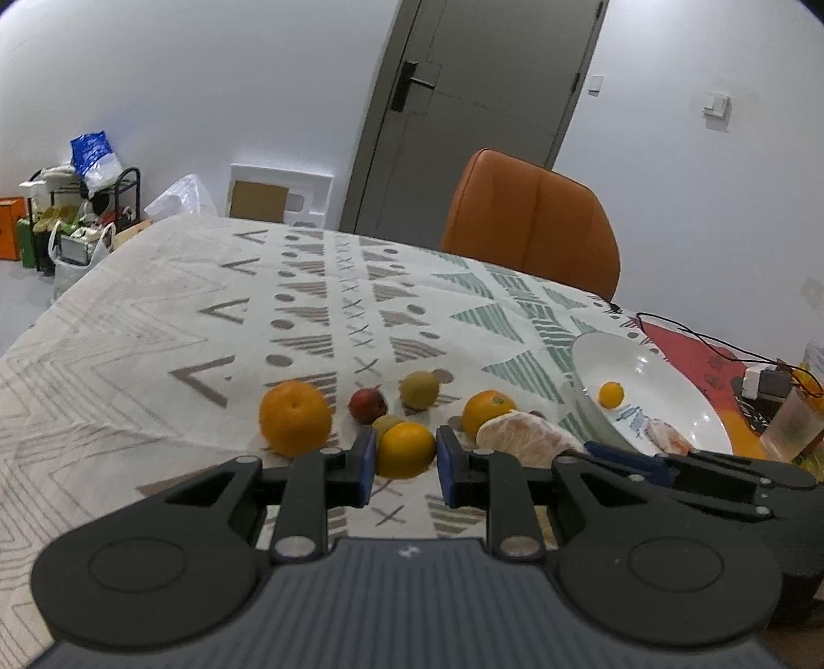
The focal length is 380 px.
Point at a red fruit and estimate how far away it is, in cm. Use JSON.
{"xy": [367, 405], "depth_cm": 23.3}
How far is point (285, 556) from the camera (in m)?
0.06
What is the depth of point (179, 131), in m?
1.26
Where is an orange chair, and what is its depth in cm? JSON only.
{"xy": [531, 222], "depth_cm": 79.9}
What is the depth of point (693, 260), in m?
0.87
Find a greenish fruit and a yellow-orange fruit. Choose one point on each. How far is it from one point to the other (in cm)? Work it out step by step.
Greenish fruit: at (420, 390), depth ≈ 25.7 cm
Yellow-orange fruit: at (406, 449), depth ≈ 13.0 cm
Gap across the image ≈ 1.0 cm
Depth gap = 25.7 - 13.0 = 12.7 cm
Straight-line distance = sqrt(gap across the image^2 + depth gap^2) = sqrt(1.0^2 + 12.7^2) = 12.7 cm
